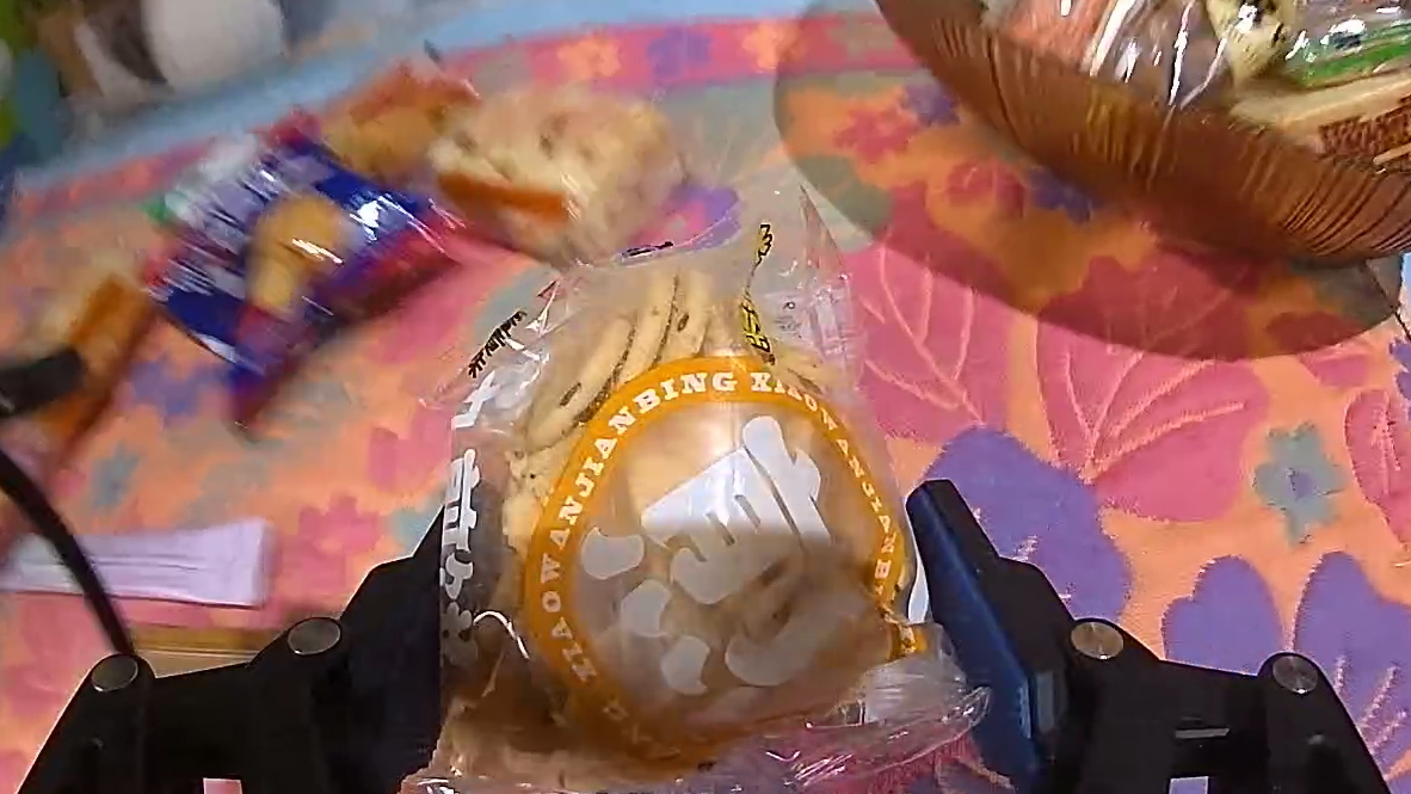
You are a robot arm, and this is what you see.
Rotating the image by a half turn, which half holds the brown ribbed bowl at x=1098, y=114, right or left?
left

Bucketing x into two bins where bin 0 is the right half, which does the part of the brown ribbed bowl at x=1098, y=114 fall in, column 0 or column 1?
column 0

